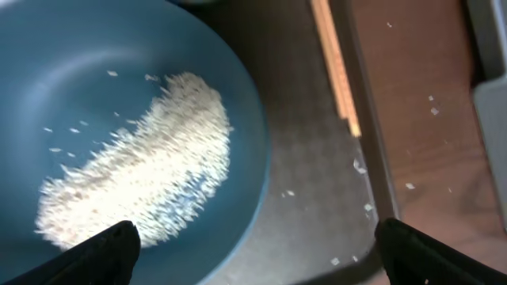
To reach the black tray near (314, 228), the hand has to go right.
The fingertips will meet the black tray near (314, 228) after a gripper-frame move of 2.1 inches to the right, 3.7 inches down and 3.9 inches forward.
